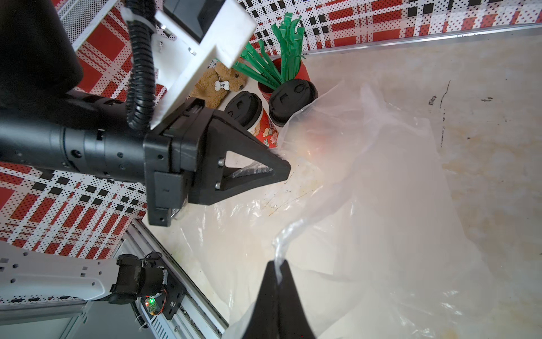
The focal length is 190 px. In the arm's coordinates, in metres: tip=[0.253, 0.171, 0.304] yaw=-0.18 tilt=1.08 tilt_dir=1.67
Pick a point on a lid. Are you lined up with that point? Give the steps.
Lid: at (243, 107)
Going straight down, the gripper lands at: (351, 287)
Offset right in the image: about -0.121 m
Offset up in the image: about 0.274 m
Image right, in the arm's axes = (cos(yaw), sin(yaw)) = (cos(-0.18), sin(-0.18)) = (0.984, -0.179)
Image up, in the arm's axes = (-sin(yaw), cos(yaw)) = (0.179, 0.984)
Move = offset right * image right + offset up * image up = -0.121 * (0.984, -0.179) + 0.274 * (0.179, 0.984) = (-0.070, 0.291) m
New position = tip + move = (0.253, 0.171) + (-0.070, 0.291) = (0.183, 0.462) m
Length of the move = sqrt((-0.070)^2 + 0.291^2) = 0.299 m
Lined up (within 0.02 m)? 0.299 >= 0.02, so no
